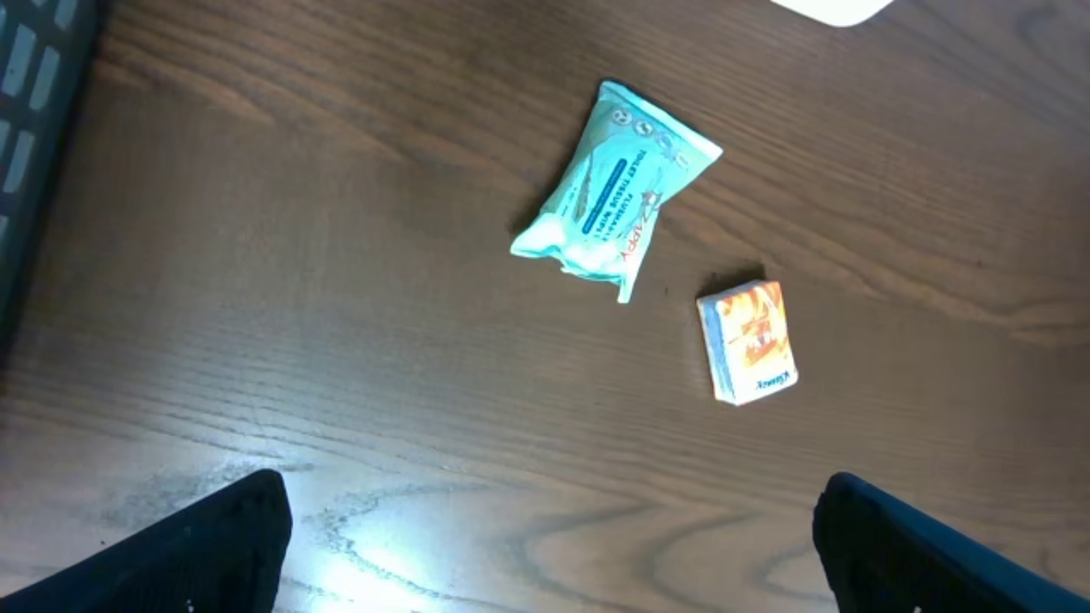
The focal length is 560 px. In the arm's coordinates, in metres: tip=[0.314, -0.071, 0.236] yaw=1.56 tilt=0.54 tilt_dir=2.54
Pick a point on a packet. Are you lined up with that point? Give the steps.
Packet: pixel (641, 159)
Where the gripper would land: (414, 357)
Gap right in the picture ≈ 0.125 m
Gap up in the picture ≈ 0.118 m
Picture right, in the arm's axes = (cos(yaw), sin(yaw)) = (cos(1.56), sin(1.56)) = (0.011, 1.000)
Picture up, in the arm's axes = (-sin(yaw), cos(yaw)) = (-1.000, 0.011)
Move = gap right × picture right + gap up × picture up = 0.125 × (0.011, 1.000) + 0.118 × (-1.000, 0.011) = (-0.117, 0.126) m
Target = tip + move = (0.314, -0.071) + (-0.117, 0.126) = (0.197, 0.055) m
Length of the move = √((-0.117)² + 0.126²) = 0.172 m
Lined up (within 0.02 m)? 0.172 ≥ 0.02, so no
